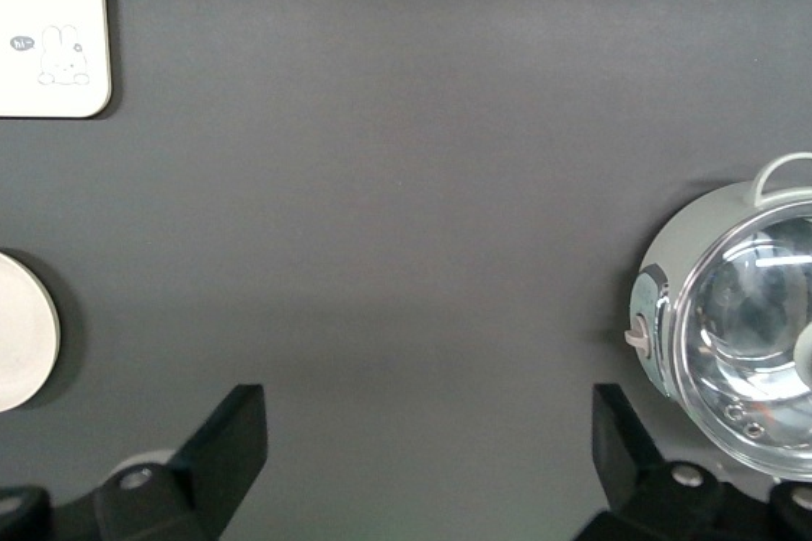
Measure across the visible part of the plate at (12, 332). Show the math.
Real span ≈ 16.0 cm
Edges: (25, 266), (25, 401)
Span in pixels = 401 - 266 = 135 px
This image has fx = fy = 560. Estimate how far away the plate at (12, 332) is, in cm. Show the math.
Depth = focal length × real span / span in pixels = 560 × 16.0 / 135 = 66.4 cm
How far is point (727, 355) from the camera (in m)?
0.546
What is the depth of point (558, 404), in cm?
61.9
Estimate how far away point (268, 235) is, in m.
0.616
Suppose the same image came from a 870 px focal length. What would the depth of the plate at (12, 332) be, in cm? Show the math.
Depth = focal length × real span / span in pixels = 870 × 16.0 / 135 = 103.1 cm
